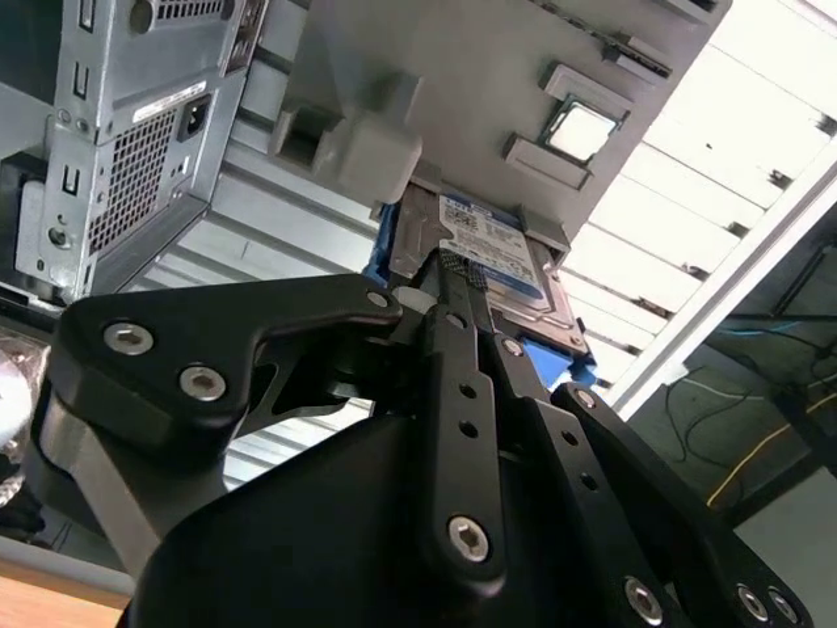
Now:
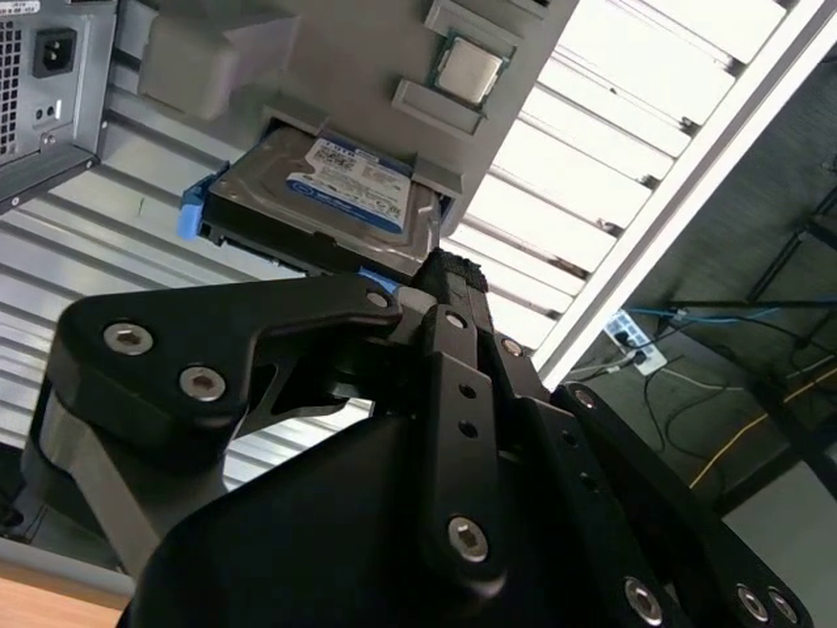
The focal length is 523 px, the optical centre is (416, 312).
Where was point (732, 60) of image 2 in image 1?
[826, 118]
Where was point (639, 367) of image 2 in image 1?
hidden
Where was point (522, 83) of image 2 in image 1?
[628, 143]
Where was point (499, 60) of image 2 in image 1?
[612, 123]
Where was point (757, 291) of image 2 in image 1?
[782, 304]
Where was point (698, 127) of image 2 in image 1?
[790, 181]
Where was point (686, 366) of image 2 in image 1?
[707, 376]
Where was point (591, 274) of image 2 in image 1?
[673, 314]
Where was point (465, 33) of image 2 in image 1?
[582, 98]
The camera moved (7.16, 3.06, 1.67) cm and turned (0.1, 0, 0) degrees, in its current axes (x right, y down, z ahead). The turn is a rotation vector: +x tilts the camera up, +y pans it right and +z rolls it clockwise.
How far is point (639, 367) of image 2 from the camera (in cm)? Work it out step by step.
In image 1: hidden, so can't triangulate
Depth ≈ 144.1 cm
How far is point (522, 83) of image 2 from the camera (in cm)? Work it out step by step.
In image 1: (628, 143)
Lens distortion: small
Without the rotation = (628, 143) rotated by (-0.1, 0, 0) degrees = (628, 144)
Disparity in x = 628 − 522 = 106 px
Pixels from centre = 628 − 416 = 212 px
Depth = (focal length × move right − pixels from centre × move ahead) ÷ disparity = (523 × 7.16 − 212 × 1.67) ÷ 106 = (3744.68 − 354.04) ÷ 106 = 3390.64 ÷ 106 = 32.0 cm
